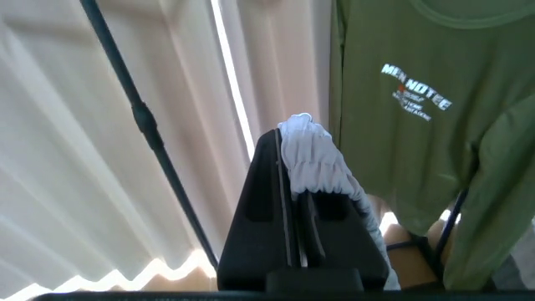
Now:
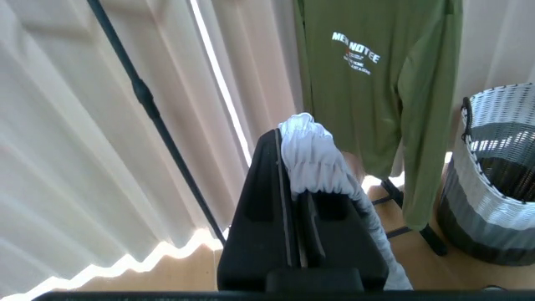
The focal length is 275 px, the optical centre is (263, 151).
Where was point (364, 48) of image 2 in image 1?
[427, 89]
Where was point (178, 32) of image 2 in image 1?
[195, 40]
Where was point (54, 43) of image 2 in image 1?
[44, 41]
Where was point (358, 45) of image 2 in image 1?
[419, 84]
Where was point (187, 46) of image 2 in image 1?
[204, 58]
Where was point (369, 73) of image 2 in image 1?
[428, 119]
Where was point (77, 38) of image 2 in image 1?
[72, 37]
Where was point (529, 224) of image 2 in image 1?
out of view
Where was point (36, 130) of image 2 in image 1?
[19, 137]
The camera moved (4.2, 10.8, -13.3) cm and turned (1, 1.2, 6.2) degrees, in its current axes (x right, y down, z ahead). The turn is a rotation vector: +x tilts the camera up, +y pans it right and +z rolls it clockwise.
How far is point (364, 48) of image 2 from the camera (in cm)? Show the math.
Match in image 1: (427, 89)
Lens distortion: small
Corrected for the turn = (427, 89) rotated by (-1, -1.2, -6.2) degrees = (411, 78)
Shift in x = 411 − 364 = 47 px
Pixels from centre = 411 − 263 = 148 px
Depth = (focal length × move right − pixels from centre × move ahead) ÷ shift = (275 × 4.2 − 148 × (-13.3)) ÷ 47 = (1155 − (-1968.4)) ÷ 47 = 3123.4 ÷ 47 = 66.5 cm
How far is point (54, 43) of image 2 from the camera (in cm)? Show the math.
Match in image 1: (44, 41)
Lens distortion: small
Corrected for the turn = (44, 41) rotated by (-1, -1.2, -6.2) degrees = (25, 69)
Shift in x = 25 − 54 = -29 px
Pixels from centre = 25 − 263 = -238 px
Depth = (focal length × move right − pixels from centre × move ahead) ÷ shift = (275 × 4.2 − (-238) × (-13.3)) ÷ (-29) = (1155 − 3165.4) ÷ (-29) = -2010.4 ÷ (-29) = 69.3 cm
